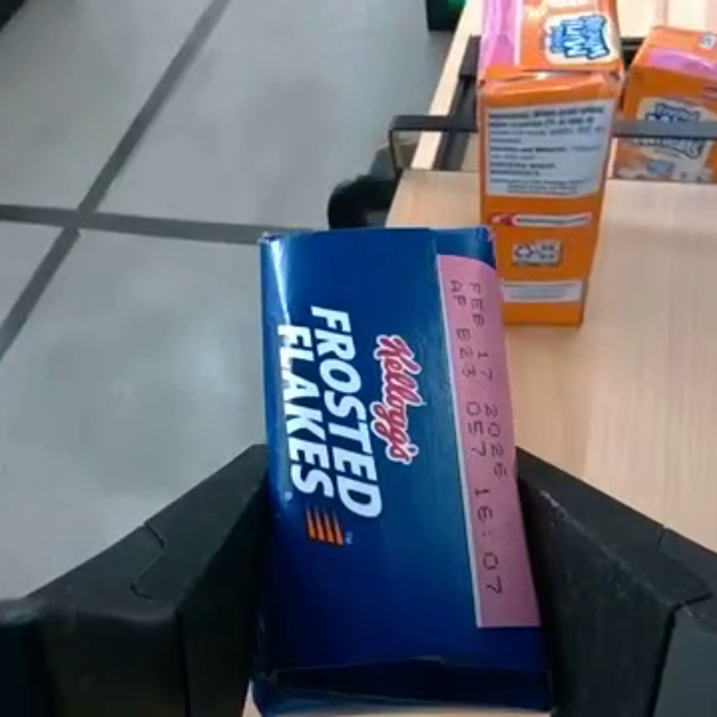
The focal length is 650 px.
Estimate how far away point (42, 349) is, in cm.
170.7
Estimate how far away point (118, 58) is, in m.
2.435
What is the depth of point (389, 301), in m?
0.093
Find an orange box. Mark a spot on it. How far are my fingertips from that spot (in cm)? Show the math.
Where the fingertips would meet: at (392, 476), depth: about 11.0 cm
Orange box: at (552, 68), depth: about 18.3 cm
Ahead = object depth - fingertip depth = 18.3 - 11.0 = 7.3 cm
Right of the fingertips: about 5.3 cm
Down from the fingertips: about -10.3 cm
Distance = sqrt(ahead^2 + right^2 + down^2) = sqrt(7.3^2 + 5.3^2 + (-10.3)^2) = 13.7 cm
